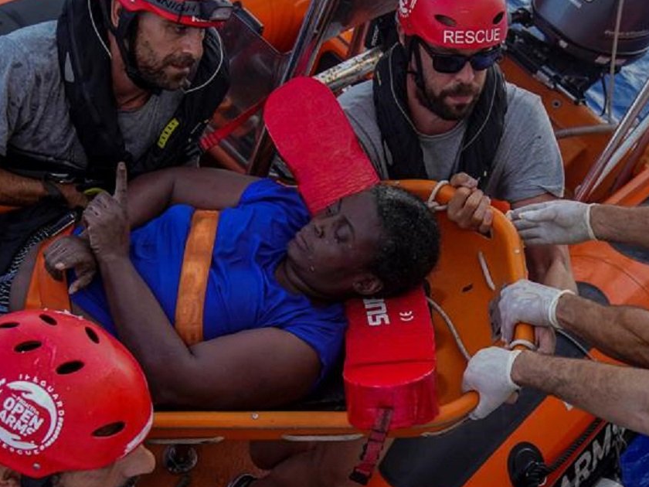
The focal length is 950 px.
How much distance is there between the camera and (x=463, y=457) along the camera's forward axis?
3.05 metres

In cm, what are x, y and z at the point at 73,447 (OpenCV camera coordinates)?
(-48, 39, 181)

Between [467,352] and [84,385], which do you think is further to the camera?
[467,352]

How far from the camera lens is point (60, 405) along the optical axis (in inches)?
70.8

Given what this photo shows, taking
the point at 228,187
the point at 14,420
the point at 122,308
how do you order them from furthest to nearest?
the point at 228,187
the point at 122,308
the point at 14,420

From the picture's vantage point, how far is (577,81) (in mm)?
4730

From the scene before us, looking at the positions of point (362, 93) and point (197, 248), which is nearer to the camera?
point (197, 248)

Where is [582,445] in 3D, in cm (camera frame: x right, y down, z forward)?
(91, 71, 335)

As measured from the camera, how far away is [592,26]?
452cm

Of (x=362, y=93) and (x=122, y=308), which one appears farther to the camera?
(x=362, y=93)

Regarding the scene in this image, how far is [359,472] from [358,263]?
586 mm

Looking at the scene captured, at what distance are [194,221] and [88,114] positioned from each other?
0.47 meters

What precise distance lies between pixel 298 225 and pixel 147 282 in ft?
1.74

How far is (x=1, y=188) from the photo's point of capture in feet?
9.81

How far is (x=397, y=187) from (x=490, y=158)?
0.49m

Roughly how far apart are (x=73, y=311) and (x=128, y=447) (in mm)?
886

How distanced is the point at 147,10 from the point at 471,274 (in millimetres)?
1298

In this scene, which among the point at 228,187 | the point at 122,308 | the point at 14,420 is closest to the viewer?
the point at 14,420

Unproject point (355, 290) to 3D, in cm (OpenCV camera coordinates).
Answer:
(9, 13, 273)

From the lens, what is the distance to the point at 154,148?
3.14m

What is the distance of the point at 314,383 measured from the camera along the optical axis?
106 inches

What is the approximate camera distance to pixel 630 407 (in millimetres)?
2428

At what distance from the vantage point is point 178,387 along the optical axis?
8.11 ft
